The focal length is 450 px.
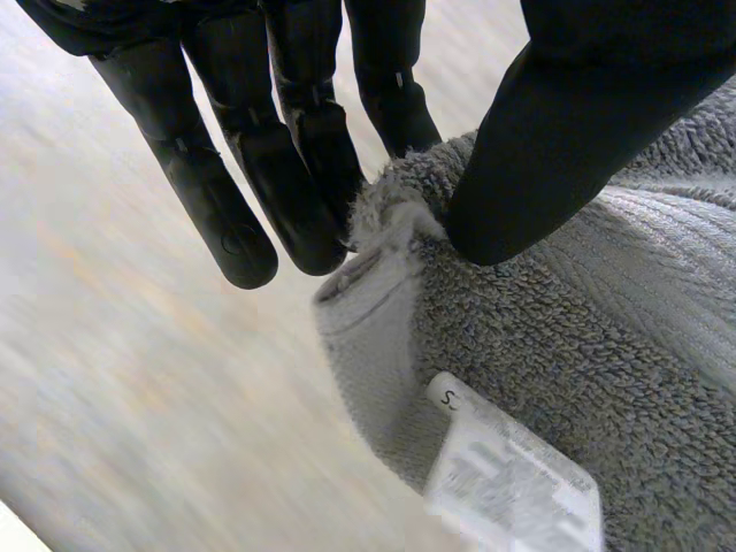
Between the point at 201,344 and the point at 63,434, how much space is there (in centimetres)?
17.8

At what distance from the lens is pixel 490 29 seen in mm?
634

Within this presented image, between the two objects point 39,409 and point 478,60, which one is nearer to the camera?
point 39,409

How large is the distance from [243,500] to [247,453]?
2.05 inches

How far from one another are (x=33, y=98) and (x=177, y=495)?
0.51 meters

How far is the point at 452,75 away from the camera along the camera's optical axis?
2.026 ft

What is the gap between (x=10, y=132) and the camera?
21.39 inches

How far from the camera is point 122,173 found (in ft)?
1.81

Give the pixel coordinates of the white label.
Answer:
[512,484]

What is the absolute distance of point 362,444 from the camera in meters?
0.54

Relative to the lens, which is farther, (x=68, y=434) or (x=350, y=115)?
(x=350, y=115)

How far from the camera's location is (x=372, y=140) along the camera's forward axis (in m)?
0.59

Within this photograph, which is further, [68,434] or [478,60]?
[478,60]

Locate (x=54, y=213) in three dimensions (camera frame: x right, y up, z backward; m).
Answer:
(-0.376, 0.080, -0.535)

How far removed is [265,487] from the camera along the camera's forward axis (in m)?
0.52

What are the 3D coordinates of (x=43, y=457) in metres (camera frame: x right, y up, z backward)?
(-0.363, -0.198, -0.498)

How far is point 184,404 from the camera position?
52.1 cm

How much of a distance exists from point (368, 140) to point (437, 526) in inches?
19.08
